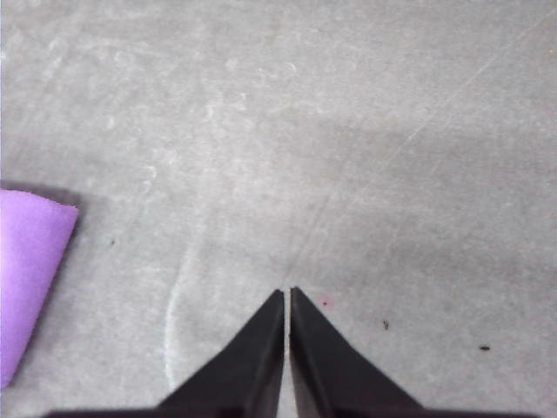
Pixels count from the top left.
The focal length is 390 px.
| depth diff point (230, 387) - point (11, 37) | -30.8 centimeters |
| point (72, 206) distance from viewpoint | 28.8 centimeters |
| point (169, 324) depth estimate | 25.6 centimeters |
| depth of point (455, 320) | 22.5 centimeters |
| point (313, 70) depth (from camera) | 29.8 centimeters |
